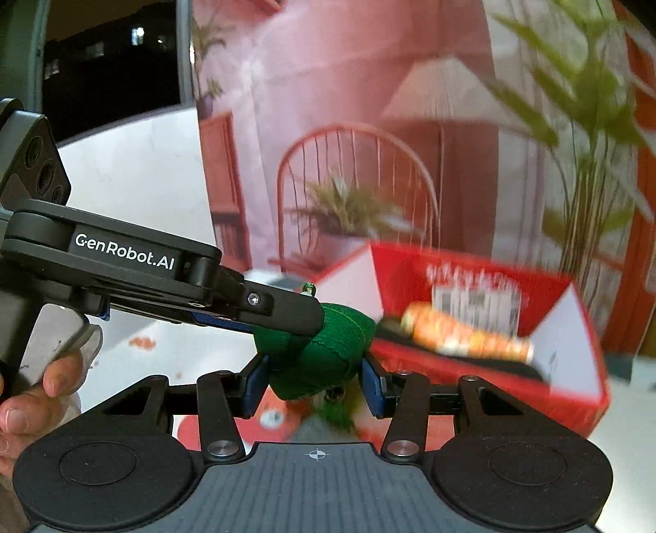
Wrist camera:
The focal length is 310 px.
depth from camera for pixel (542, 350)
Answer in a sentence. Answer: The camera sees pixel (542, 350) at a depth of 11.4 inches.
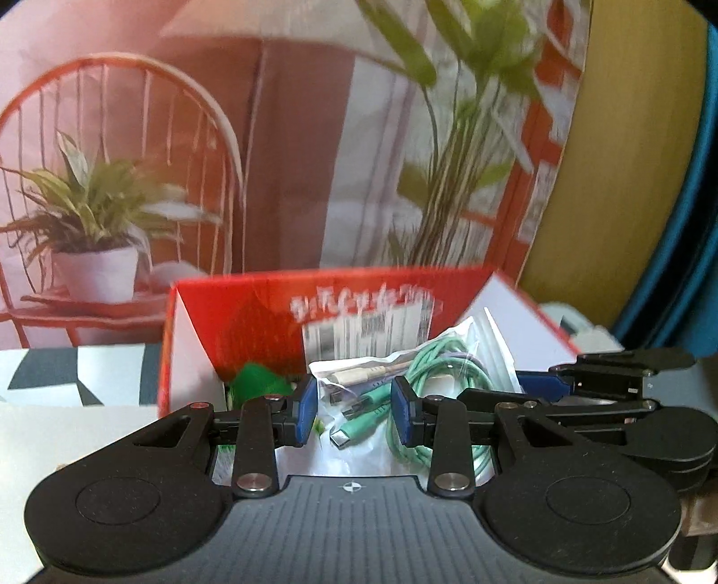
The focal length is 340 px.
depth from camera for pixel (555, 156)
Answer in a sentence. Answer: The camera sees pixel (555, 156) at a depth of 18.2 inches.
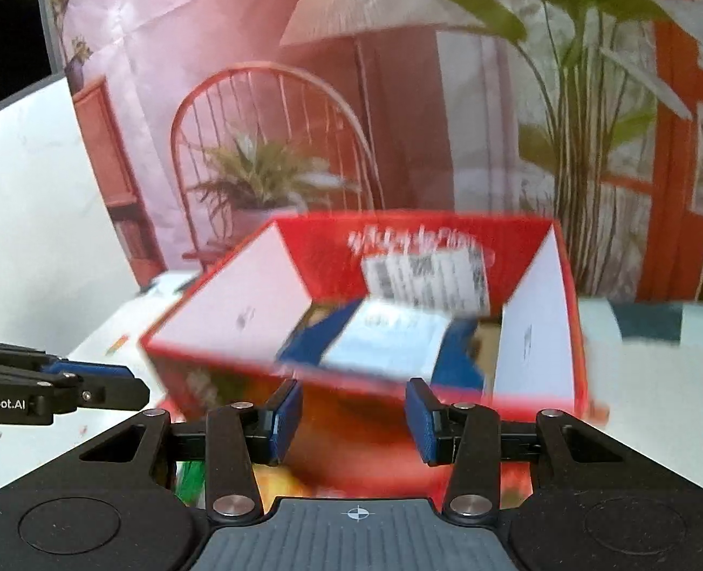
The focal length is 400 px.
depth from camera for pixel (480, 441)
Answer in a sentence. Answer: The camera sees pixel (480, 441) at a depth of 3.0 inches.
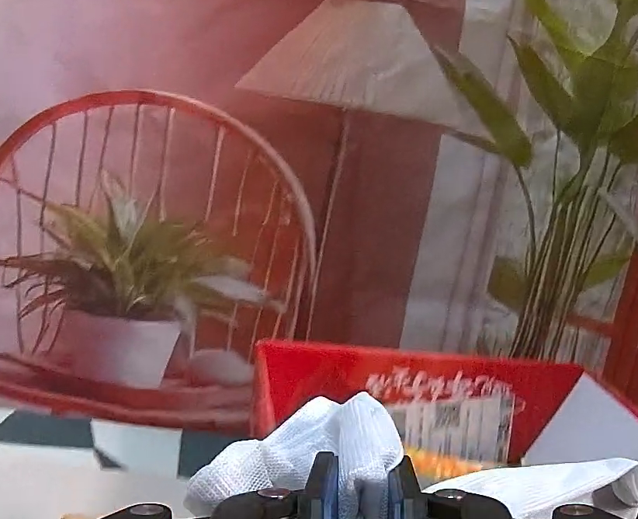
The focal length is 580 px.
depth from camera for pixel (555, 315)
Answer in a sentence. Answer: The camera sees pixel (555, 315) at a depth of 26.7 inches.
